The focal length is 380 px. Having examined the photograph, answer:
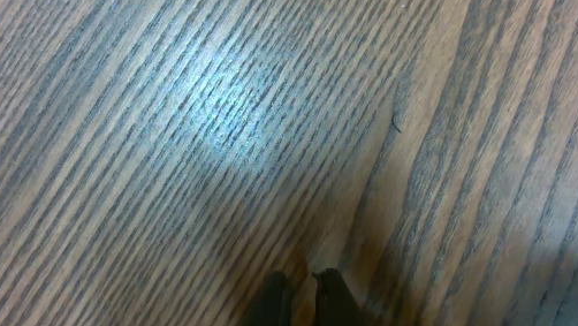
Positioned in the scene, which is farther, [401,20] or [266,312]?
[401,20]

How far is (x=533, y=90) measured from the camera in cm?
11.5

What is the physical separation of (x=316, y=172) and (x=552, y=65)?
0.08 m

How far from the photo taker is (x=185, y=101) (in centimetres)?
11.1

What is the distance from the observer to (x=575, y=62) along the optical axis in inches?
4.57

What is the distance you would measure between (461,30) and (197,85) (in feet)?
0.27

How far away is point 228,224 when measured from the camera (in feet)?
0.36

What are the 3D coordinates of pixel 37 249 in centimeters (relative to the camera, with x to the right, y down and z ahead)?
(-7.2, 2.5, 10.8)

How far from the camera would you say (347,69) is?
0.371 ft

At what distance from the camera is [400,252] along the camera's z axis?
0.11 metres

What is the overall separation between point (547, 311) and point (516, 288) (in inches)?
0.49

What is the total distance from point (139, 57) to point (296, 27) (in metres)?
0.05

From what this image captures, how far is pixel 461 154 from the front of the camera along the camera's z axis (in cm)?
11.4

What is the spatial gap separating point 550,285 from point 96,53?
0.508 ft

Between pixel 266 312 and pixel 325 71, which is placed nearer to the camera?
pixel 266 312

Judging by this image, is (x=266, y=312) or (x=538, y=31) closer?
(x=266, y=312)

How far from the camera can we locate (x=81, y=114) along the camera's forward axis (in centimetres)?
11.0

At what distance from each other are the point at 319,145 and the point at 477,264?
6.0 cm

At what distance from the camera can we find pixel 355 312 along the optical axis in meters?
0.07

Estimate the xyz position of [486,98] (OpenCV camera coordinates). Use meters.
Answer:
(0.062, -0.020, 0.114)

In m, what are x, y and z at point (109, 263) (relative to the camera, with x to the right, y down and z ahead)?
(-0.051, 0.029, 0.109)
